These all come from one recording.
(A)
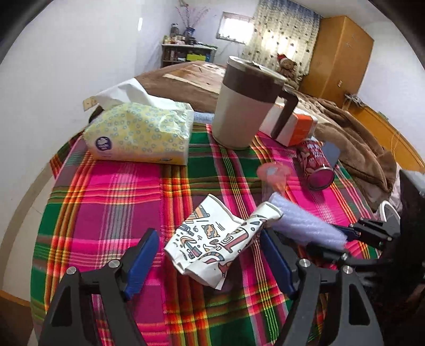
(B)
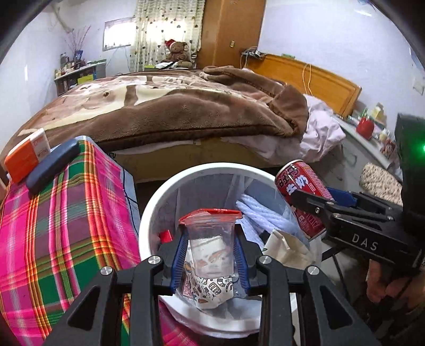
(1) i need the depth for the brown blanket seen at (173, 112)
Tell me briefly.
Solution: Estimated at 495 millimeters.
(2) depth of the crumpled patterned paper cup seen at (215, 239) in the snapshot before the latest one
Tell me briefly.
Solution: 120 millimeters, roughly.
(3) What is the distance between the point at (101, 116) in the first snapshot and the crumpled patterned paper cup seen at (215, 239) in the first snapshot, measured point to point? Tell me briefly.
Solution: 189 millimeters
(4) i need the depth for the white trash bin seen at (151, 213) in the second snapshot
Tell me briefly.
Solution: 189 millimeters.
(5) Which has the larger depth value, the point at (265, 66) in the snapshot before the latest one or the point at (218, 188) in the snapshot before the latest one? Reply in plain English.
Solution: Looks like the point at (265, 66) in the snapshot before the latest one.
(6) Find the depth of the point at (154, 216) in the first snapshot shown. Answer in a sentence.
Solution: It's 150 millimeters away.
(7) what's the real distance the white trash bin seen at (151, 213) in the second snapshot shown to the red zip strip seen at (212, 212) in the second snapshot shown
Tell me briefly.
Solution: About 109 millimeters apart.
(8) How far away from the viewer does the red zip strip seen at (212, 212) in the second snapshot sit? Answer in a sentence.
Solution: That's 110 millimeters.
